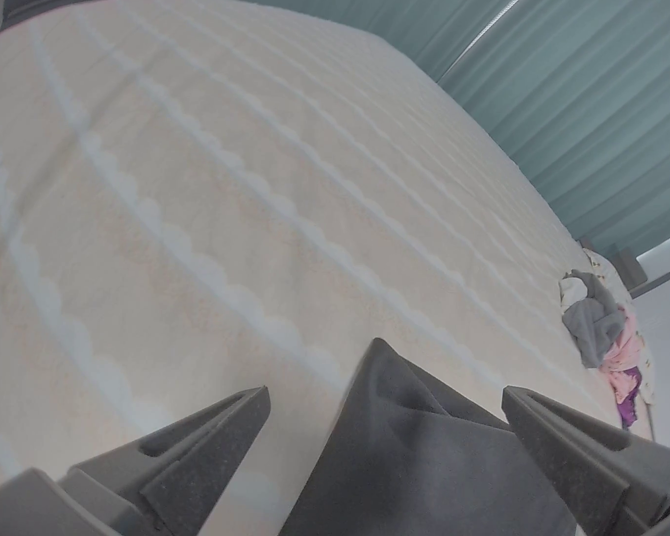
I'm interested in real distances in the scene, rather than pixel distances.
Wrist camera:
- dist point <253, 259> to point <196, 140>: 0.115 m
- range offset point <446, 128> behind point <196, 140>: 0.363 m
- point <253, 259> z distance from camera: 0.161 m
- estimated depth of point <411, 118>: 0.436 m
